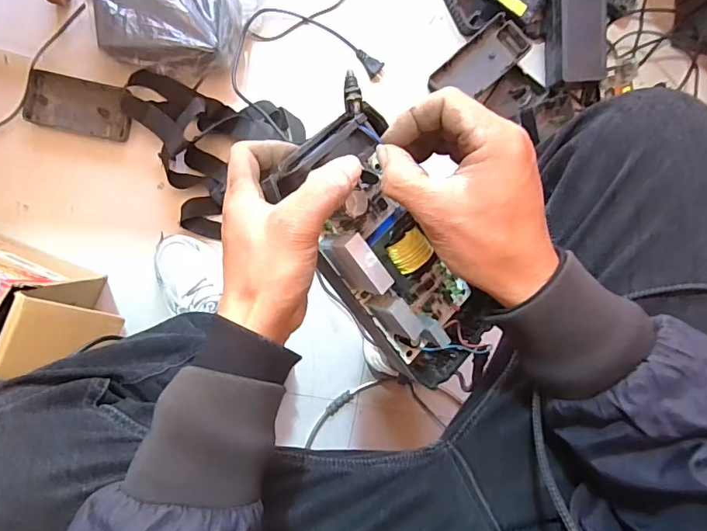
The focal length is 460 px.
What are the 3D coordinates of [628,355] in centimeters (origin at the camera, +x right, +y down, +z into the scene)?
(15.5, 5.1, 26.5)

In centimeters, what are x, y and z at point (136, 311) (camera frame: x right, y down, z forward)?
(-36.3, 7.7, 74.3)

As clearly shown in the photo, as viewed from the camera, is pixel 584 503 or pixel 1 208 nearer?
pixel 584 503

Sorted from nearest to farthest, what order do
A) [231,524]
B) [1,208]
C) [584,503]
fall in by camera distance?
1. [231,524]
2. [584,503]
3. [1,208]

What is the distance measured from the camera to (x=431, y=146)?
33.7cm

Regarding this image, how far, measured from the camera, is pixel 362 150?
0.985ft

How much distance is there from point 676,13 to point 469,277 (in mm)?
928

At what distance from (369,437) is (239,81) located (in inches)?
25.10

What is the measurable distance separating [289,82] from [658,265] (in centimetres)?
61.1

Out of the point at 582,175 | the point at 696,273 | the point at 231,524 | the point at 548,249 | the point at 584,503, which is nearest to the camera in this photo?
the point at 231,524

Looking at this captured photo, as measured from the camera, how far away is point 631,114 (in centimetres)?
36.3

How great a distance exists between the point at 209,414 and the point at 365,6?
2.456 ft

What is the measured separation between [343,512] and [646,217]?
31.5cm

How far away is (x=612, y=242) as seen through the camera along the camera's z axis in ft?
1.185

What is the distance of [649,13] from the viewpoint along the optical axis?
34.06 inches

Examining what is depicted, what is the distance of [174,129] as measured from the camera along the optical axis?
670 mm

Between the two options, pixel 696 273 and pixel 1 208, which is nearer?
pixel 696 273

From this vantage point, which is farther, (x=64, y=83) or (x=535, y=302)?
(x=64, y=83)

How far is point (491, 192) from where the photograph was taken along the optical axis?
10.03 inches

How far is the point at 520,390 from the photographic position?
0.366 meters

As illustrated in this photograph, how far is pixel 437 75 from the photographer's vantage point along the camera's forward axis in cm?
78.2

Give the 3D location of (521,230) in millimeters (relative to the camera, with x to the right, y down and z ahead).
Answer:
(94, -20, 260)

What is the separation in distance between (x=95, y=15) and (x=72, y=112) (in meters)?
0.151
